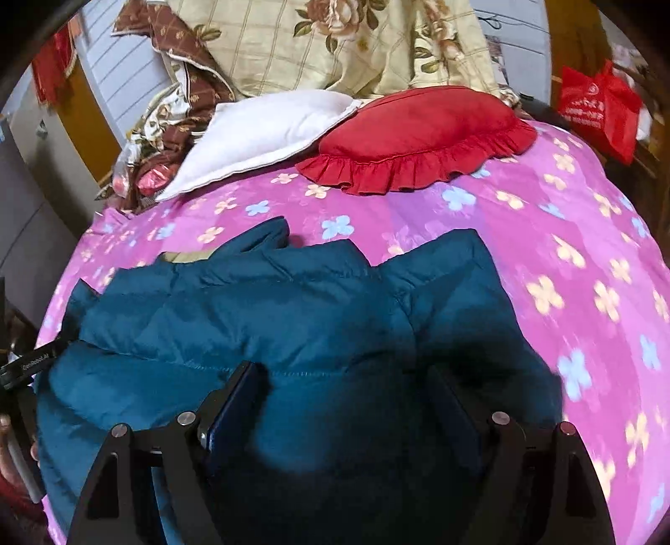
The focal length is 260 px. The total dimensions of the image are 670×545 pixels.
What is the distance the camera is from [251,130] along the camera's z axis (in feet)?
1.281

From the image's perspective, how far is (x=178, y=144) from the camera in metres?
0.540

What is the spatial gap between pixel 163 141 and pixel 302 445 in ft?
2.820

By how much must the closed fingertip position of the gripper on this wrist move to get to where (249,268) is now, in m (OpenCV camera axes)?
(-0.051, -0.053, 0.010)

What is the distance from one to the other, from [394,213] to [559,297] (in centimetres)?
19.1

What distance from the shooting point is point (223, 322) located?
0.117 m

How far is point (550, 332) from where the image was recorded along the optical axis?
0.152 meters

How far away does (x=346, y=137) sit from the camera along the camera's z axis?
30.4 cm

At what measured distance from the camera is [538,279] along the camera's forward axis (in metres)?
0.180

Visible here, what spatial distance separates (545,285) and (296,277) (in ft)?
0.692

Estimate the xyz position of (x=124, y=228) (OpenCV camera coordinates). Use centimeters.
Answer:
(-58.1, -18.6, 50.6)

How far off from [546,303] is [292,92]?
2.034ft

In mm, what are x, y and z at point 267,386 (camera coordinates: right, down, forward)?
(-31, 40, 108)

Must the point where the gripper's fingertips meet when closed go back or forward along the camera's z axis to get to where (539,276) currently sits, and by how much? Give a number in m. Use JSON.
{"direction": "forward", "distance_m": 0.051}

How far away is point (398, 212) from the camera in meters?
0.267

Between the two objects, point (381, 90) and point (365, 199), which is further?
point (381, 90)

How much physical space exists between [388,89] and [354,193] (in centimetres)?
52.9

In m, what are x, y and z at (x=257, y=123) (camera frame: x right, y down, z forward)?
(-0.151, -0.328, 0.392)

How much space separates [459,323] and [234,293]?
113 millimetres

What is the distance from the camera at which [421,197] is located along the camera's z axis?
0.273 m

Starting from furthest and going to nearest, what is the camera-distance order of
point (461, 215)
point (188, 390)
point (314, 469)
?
point (461, 215) > point (188, 390) > point (314, 469)

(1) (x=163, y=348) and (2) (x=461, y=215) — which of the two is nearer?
(1) (x=163, y=348)

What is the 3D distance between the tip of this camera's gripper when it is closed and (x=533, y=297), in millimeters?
175

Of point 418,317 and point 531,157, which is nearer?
point 418,317

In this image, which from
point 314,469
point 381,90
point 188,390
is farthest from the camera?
point 381,90

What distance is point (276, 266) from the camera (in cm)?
13.9

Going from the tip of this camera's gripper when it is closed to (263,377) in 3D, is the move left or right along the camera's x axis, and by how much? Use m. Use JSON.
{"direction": "left", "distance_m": 0.035}
